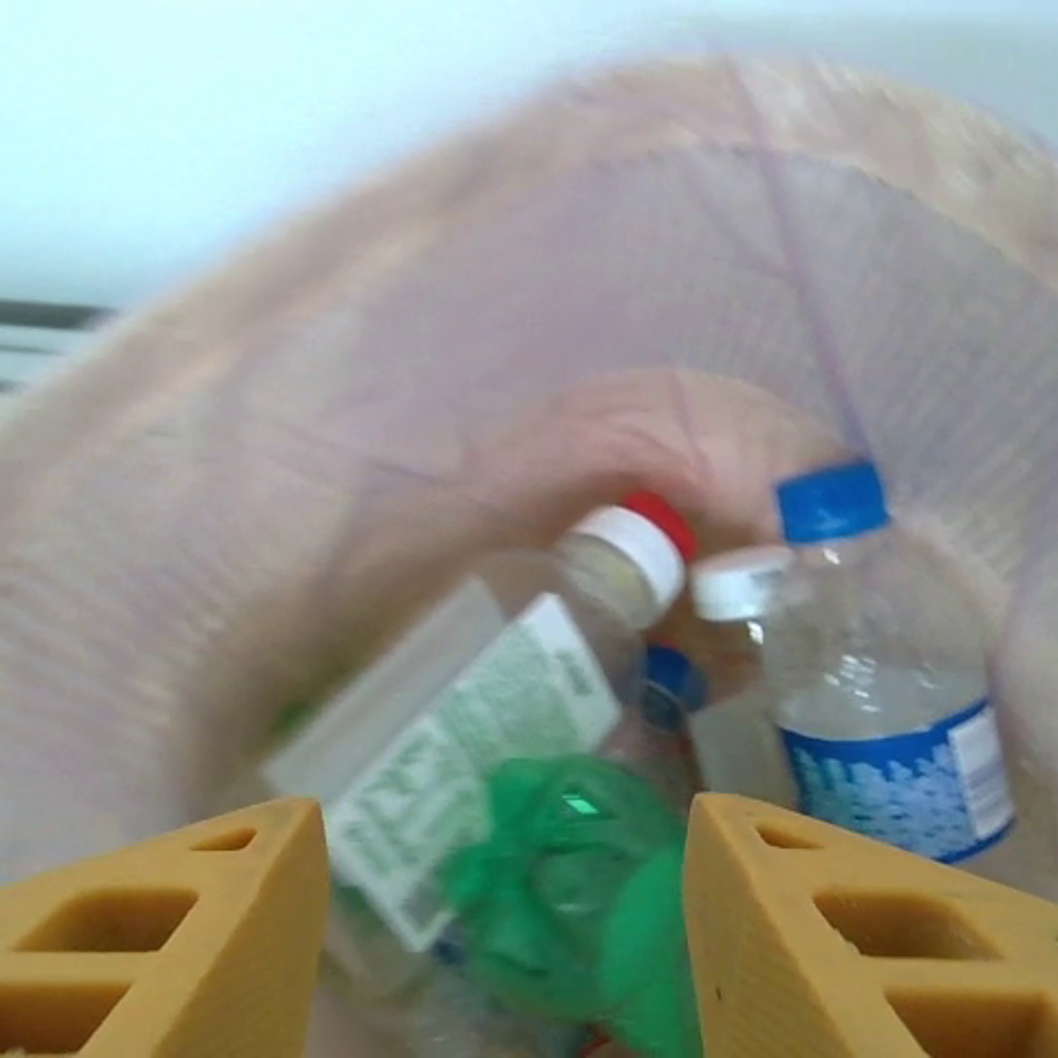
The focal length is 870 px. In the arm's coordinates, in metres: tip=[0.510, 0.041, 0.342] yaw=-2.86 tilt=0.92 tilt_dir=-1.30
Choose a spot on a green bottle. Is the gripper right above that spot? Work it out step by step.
Green bottle: pixel (574, 882)
Where the gripper would land: (508, 896)
Error right in the image ≈ 0.016 m
Error up in the image ≈ 0.003 m
Image right, in the arm's axes = (cos(yaw), sin(yaw)) = (cos(-2.86), sin(-2.86)) = (-0.961, -0.278)
Image up, in the arm's axes = (-sin(yaw), cos(yaw)) = (0.278, -0.961)
Move = error right × image right + error up × image up = 0.016 × (-0.961, -0.278) + 0.003 × (0.278, -0.961) = (-0.015, -0.007) m
New position = tip + move = (0.510, 0.041) + (-0.015, -0.007) = (0.495, 0.034) m
Length of the move = √((-0.015)² + (-0.007)²) = 0.017 m
Lined up (within 0.02 m)? 0.017 < 0.02, so yes
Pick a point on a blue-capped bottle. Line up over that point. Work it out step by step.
Blue-capped bottle: pixel (884, 662)
Where the gripper would land: (508, 896)
Error right in the image ≈ 0.106 m
Error up in the image ≈ 0.060 m
Image right, in the arm's axes = (cos(yaw), sin(yaw)) = (cos(-2.86), sin(-2.86)) = (-0.961, -0.278)
Image up, in the arm's axes = (-sin(yaw), cos(yaw)) = (0.278, -0.961)
Move = error right × image right + error up × image up = 0.106 × (-0.961, -0.278) + 0.060 × (0.278, -0.961) = (-0.085, -0.087) m
New position = tip + move = (0.510, 0.041) + (-0.085, -0.087) = (0.425, -0.046) m
Length of the move = √((-0.085)² + (-0.087)²) = 0.122 m
Lined up already (within 0.02 m)? 0.122 ≥ 0.02, so no
